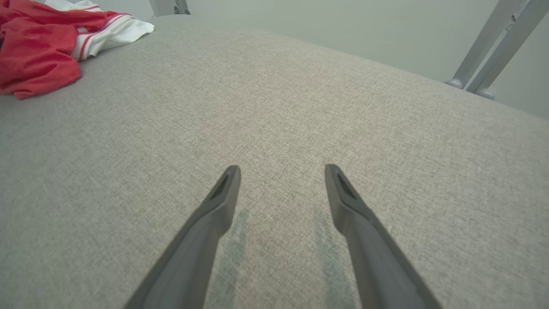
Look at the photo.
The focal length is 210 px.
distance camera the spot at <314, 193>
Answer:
5.6in
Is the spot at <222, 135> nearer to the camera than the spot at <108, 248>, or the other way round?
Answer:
the spot at <108, 248>
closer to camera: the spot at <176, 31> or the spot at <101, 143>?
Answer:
the spot at <101, 143>
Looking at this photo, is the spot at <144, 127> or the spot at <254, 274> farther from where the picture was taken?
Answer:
the spot at <144, 127>
